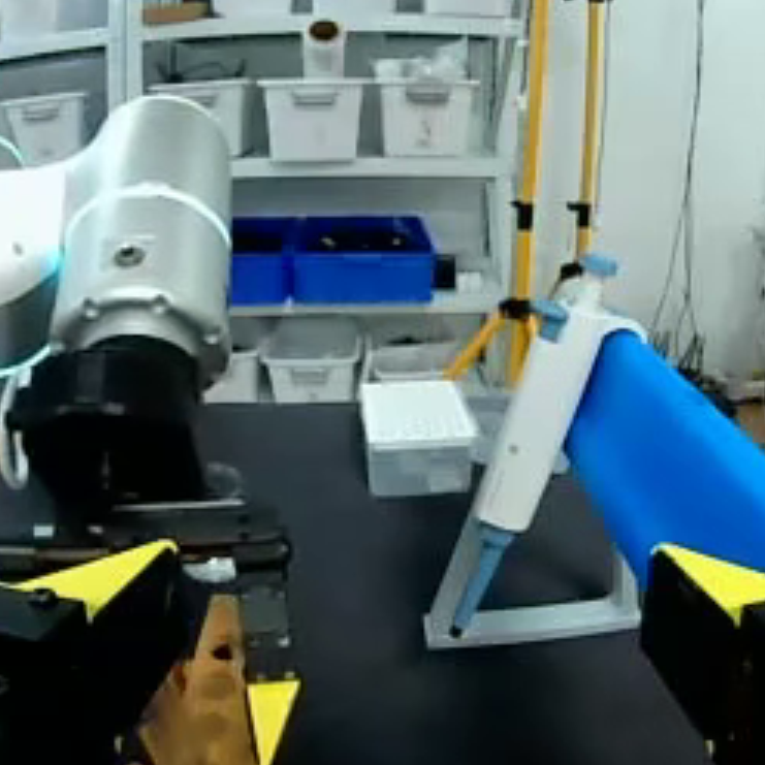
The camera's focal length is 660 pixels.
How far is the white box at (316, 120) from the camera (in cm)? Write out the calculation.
Real span ≈ 24.8 cm
Endpoints: (267, 120), (357, 120)
Span in the image = 357 - 267 = 90 px
Depth = focal length · real span / span in the image = 660 · 24.8 / 90 = 181.9 cm
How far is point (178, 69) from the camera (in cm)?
209.7
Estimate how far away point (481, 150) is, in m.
2.268
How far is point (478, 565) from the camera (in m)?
0.338
